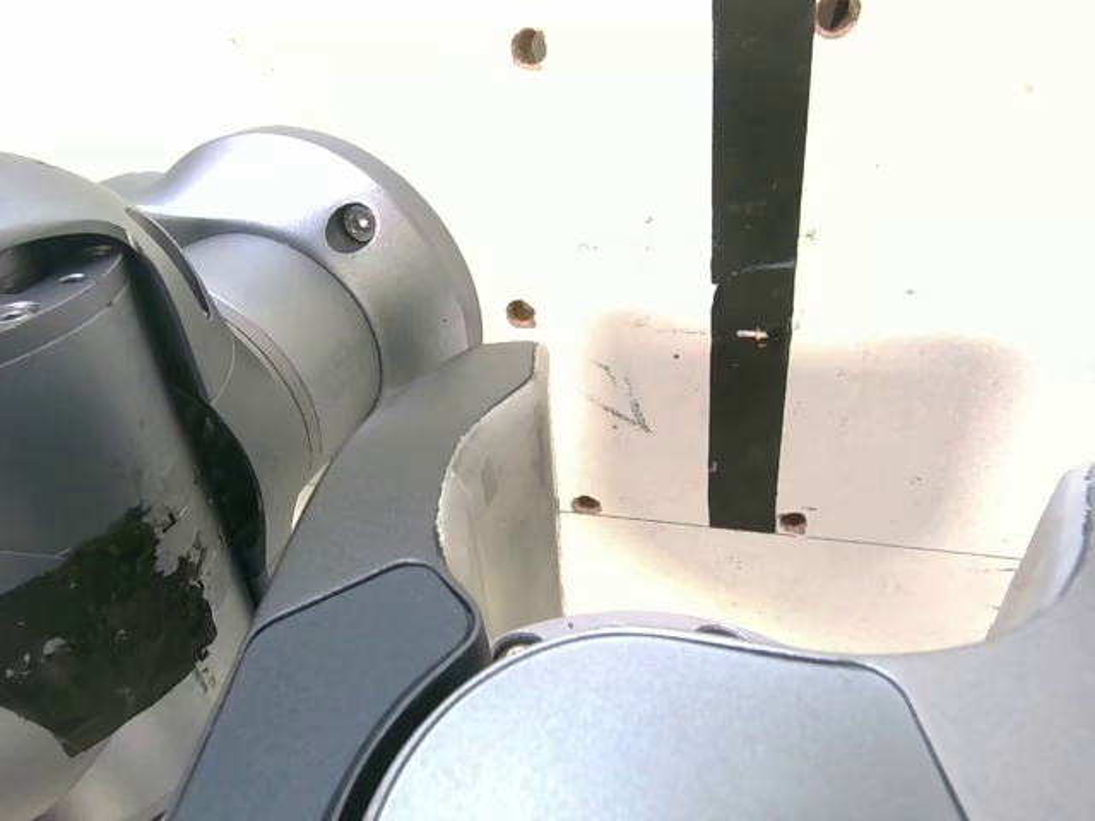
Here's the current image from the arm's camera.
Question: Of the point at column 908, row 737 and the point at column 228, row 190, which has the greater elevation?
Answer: point at column 908, row 737

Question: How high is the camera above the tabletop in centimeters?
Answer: 16

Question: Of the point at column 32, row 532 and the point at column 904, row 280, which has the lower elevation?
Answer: point at column 904, row 280

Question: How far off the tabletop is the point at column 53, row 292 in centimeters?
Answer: 10

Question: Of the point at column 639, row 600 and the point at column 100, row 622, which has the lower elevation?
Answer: point at column 639, row 600

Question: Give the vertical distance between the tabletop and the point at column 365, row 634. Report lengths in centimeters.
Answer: 13

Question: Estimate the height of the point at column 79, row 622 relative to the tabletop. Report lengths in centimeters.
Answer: 12

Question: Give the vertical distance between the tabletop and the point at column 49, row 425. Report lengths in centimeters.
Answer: 11

